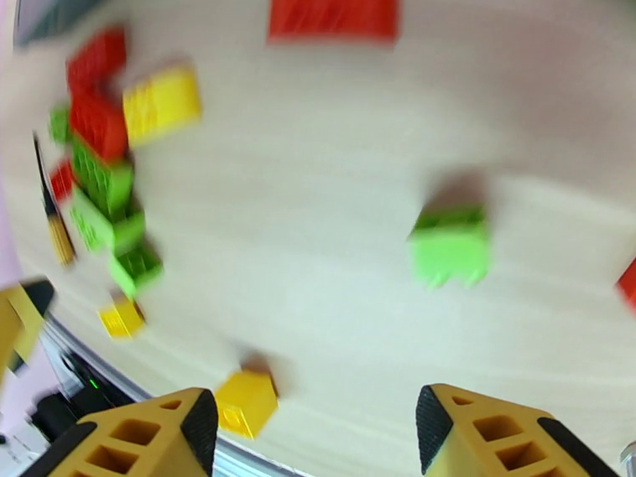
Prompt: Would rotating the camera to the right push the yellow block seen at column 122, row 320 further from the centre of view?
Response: Yes

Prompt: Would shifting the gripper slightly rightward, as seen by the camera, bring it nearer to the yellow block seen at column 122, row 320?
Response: No

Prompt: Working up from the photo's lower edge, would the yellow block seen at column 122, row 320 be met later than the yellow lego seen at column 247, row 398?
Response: Yes

